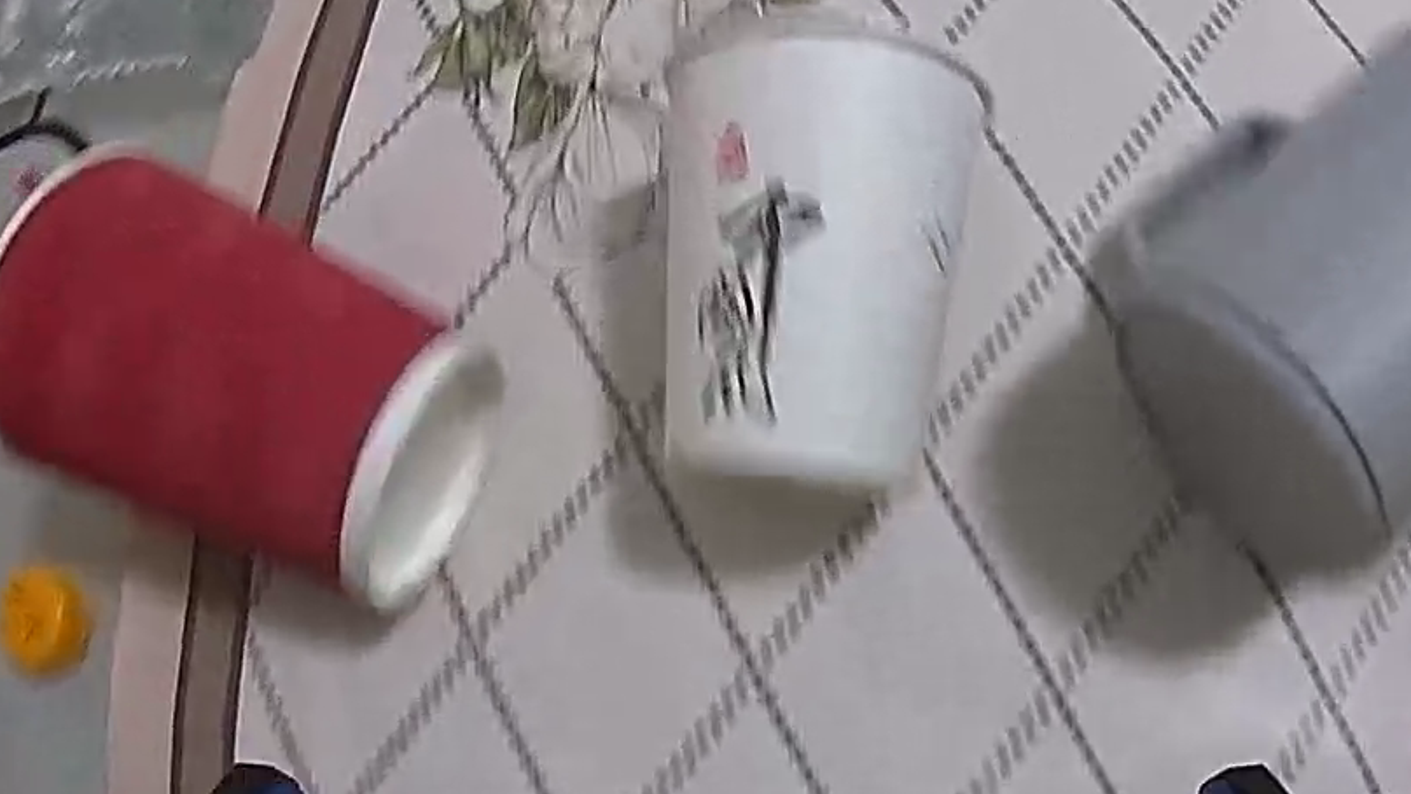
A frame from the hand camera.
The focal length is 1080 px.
Which side of the image would the grey cup located at (1343, 294) move toward on its way to the white paper cup located at (819, 144), the left or the right? Answer: left
To drag the white paper cup located at (819, 144) across to the grey cup located at (1343, 294), does it go up or down in the image? Answer: down
Robot gripper fingers open to 30mm: is the white paper cup located at (819, 144) narrow enough to fit between them? Write 1 for yes and 0 for no. Answer: 0
